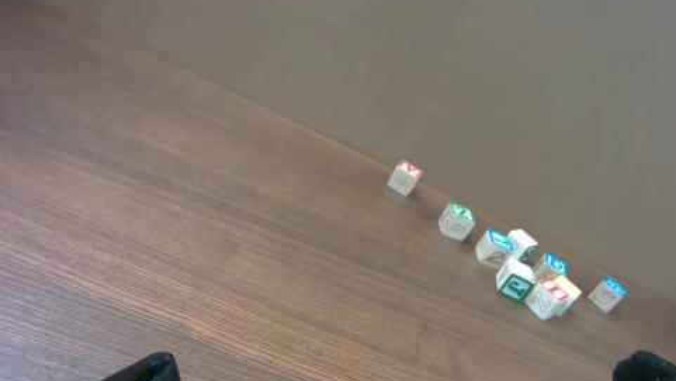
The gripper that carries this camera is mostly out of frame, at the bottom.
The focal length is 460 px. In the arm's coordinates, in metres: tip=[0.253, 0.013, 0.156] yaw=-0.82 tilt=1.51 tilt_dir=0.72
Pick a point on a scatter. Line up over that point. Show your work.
Scatter: at (517, 263)
Where the gripper would land: below the picture
Error right in the picture ≈ 0.206 m
Error up in the picture ≈ 0.343 m
Picture right, in the arm's axes = (cos(yaw), sin(yaw)) = (cos(-0.82), sin(-0.82)) = (0.682, -0.731)
Picture up, in the arm's axes = (-sin(yaw), cos(yaw)) = (0.731, 0.682)
Move = error right · picture right + error up · picture up = 0.206 · (0.682, -0.731) + 0.343 · (0.731, 0.682) = (0.391, 0.083) m
Target = tip + move = (0.253, 0.013) + (0.391, 0.083) = (0.644, 0.096) m
Length of the move = √(0.391² + 0.083²) = 0.400 m
Lined up to begin with (within 0.02 m)? 0.400 ≥ 0.02, so no
